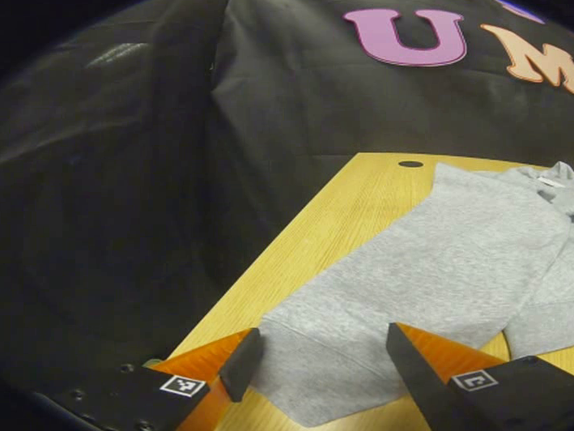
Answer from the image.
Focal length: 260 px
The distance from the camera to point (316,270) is 8.4 inches.
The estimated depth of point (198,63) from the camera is 20.4 inches.
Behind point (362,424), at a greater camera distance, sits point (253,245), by 28.6 inches.
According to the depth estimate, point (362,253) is 8.5 inches from the camera.
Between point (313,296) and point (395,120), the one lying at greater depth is point (395,120).
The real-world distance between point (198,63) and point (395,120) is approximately 20.5 inches.
